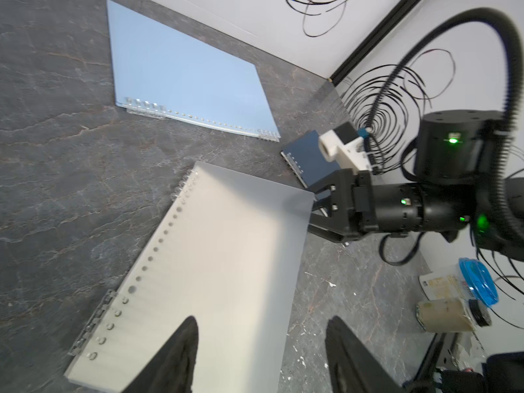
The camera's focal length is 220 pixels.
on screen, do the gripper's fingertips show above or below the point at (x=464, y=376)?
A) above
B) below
A
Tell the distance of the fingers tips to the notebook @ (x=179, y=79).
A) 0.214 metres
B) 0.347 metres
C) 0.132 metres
B
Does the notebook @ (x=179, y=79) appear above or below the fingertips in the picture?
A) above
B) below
A
